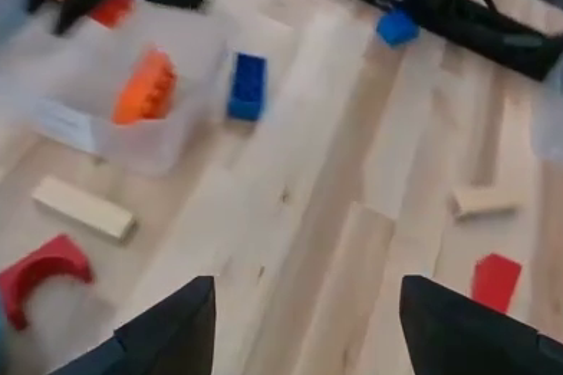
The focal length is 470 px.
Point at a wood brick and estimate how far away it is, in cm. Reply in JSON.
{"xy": [85, 207], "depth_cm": 35.3}
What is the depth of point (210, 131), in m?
0.435
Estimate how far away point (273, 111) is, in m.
0.465
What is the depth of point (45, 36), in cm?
44.4
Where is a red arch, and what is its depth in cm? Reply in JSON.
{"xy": [42, 272], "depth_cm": 32.5}
